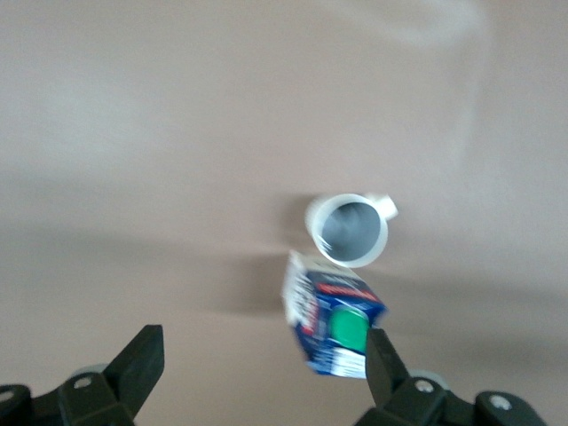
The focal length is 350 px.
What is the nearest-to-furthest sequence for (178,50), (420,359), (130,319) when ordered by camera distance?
(178,50)
(130,319)
(420,359)

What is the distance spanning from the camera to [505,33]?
1.577 ft

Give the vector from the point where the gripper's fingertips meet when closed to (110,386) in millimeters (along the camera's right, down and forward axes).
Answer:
(-46, -8, -56)

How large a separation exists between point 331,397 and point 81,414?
50.1 centimetres

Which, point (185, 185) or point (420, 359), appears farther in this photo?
point (420, 359)

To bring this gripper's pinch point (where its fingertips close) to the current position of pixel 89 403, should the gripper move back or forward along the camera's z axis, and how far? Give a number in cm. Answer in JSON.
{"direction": "back", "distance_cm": 7.1}

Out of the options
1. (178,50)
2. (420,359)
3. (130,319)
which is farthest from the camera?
(420,359)

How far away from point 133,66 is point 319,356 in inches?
16.55

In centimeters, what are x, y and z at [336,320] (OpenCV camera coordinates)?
(4.4, 9.1, 30.2)

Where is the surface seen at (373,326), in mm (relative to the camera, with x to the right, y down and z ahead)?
(77, 97, 305)

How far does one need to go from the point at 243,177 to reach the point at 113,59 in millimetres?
228

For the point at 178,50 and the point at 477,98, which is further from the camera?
the point at 477,98

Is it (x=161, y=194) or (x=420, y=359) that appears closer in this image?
(x=161, y=194)

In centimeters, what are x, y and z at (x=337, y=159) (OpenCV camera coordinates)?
(7.1, -8.0, 48.1)

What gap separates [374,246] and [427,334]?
0.21 metres

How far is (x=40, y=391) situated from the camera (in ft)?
1.59

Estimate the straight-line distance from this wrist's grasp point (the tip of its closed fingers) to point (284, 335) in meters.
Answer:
0.36

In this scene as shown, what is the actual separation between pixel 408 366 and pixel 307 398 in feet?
0.53

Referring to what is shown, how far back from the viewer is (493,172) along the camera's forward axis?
50.1cm

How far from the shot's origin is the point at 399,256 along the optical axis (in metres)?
0.50

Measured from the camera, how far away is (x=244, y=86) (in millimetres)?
461

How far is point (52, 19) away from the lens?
0.43 metres

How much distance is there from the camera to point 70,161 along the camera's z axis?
1.491ft

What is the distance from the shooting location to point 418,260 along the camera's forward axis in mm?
506

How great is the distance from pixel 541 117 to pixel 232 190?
0.46 metres

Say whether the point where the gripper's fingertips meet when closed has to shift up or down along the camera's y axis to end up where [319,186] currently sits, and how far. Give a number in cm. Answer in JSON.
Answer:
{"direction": "up", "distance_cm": 10.4}

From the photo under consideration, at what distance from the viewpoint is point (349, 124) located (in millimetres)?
477
